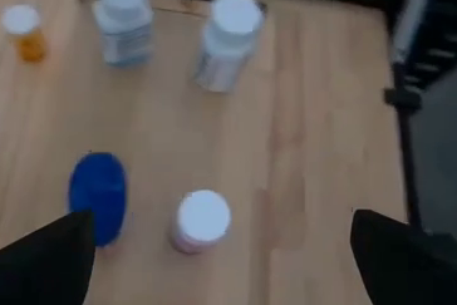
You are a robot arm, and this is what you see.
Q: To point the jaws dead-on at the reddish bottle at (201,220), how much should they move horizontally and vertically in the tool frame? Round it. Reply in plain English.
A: To center the reddish bottle at (201,220) on the tool axis, the gripper moves 1 cm to the left and 8 cm down.
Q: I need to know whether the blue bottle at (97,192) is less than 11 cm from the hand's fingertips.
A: No.
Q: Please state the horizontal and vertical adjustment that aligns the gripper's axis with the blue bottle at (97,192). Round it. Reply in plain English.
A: The sideways and vertical offset from the gripper's axis to the blue bottle at (97,192) is 8 cm to the left and 6 cm down.
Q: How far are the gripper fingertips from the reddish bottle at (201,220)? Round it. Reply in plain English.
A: Straight-line range from the fingertips to the reddish bottle at (201,220): 18 cm.
